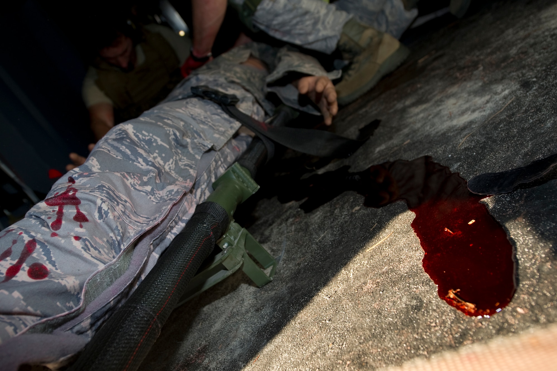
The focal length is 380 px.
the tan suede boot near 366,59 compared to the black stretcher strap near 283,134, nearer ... the black stretcher strap
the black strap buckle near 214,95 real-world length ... 0.112m
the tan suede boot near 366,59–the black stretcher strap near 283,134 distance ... 0.484m
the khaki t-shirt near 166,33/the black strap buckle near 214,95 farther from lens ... the khaki t-shirt
